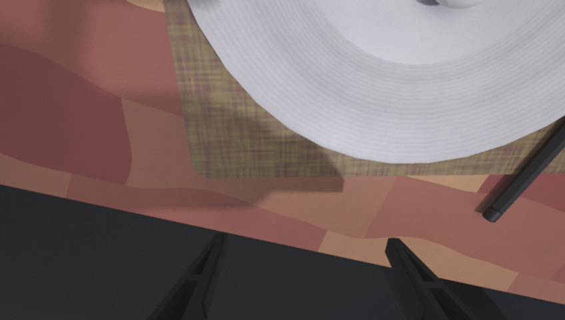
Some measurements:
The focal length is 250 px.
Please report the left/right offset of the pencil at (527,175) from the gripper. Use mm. 133 millimeters right
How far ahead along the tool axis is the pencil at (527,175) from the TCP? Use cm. Roughly 4.2 centimeters
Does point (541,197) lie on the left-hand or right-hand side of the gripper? Right
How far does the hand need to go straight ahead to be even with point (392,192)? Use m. Roughly 0.047 meters
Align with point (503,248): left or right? Right
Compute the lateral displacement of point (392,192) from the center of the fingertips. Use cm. 5.9 centimeters right
